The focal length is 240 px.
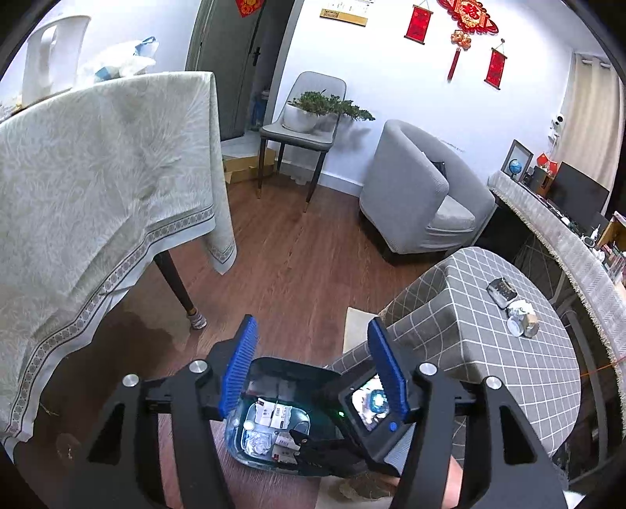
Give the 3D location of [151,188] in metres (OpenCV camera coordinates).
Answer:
(-0.229, -0.101, 0.277)

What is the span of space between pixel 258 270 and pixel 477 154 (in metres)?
1.718

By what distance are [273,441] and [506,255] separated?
2017 millimetres

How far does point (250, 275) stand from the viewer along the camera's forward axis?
0.961 meters

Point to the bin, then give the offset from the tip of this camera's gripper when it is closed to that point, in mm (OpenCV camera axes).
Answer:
(285, 370), offset (-54, 198, 335)

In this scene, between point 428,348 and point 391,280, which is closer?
point 428,348

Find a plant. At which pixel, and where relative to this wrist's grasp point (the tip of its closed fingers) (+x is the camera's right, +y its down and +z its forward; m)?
(305, 117), offset (-0.031, -0.833, 1.052)

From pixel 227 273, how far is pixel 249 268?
0.098 m

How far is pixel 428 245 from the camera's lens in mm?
1138

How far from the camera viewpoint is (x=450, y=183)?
1.324m

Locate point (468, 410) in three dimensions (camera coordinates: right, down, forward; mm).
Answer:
(60, 58, 64)

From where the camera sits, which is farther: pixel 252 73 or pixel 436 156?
pixel 252 73

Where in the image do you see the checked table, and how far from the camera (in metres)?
[469, 333], 0.270 metres

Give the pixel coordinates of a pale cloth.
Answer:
(98,204)

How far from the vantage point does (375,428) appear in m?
0.173

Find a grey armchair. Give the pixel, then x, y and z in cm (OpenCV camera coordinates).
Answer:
[418, 195], at (47.7, -28.4, 96.6)

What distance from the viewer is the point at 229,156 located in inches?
74.23

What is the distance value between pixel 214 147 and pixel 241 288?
624 millimetres

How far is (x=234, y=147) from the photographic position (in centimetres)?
209.5

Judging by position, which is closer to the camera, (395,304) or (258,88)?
(395,304)

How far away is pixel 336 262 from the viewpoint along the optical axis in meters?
1.149

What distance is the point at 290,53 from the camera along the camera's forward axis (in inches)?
47.52
